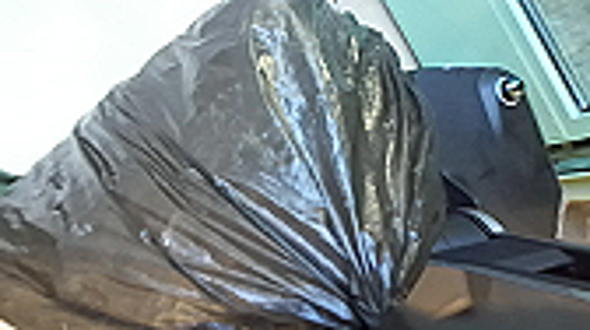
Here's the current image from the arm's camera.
### Distance of the black trash bag at 219,166 from the lens? Tell me briefly.
Somewhere near 5.5 in.

### What distance is the surface at 521,124 from the camera at? Tell me briefly.
The depth is 22.4 in.

### What is the distance between the camera and the surface at 384,180? Tell me briefly.
It's 5.4 in away.

### need distance the black trash bag at 219,166 to the surface at 384,180
Tell me briefly.
It comes to 2.8 in.

